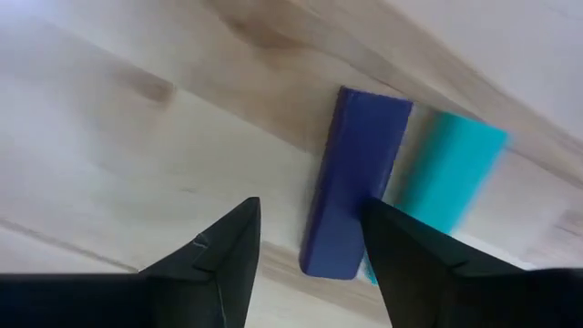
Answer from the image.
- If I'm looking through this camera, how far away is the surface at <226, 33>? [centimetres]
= 10.2
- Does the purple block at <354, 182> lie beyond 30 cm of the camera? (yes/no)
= No
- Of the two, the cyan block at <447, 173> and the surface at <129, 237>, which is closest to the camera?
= cyan block at <447, 173>
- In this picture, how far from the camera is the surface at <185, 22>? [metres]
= 0.101
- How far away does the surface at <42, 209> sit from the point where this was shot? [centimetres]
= 12.2
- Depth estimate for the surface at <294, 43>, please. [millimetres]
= 105
